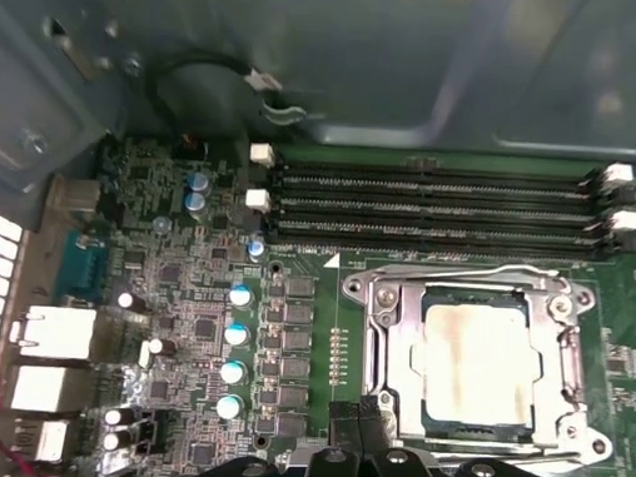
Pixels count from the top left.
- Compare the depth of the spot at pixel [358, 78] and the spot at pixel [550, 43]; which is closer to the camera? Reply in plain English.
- It looks like the spot at pixel [550, 43] is nearer.
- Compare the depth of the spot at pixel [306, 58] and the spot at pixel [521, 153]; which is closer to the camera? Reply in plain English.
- It looks like the spot at pixel [306, 58] is nearer.
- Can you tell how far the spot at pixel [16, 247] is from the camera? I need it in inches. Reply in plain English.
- Approximately 6.6 inches.
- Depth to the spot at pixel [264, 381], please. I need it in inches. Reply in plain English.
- Its depth is about 7.5 inches.
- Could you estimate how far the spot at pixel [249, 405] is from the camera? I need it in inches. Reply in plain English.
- That's 7.4 inches.
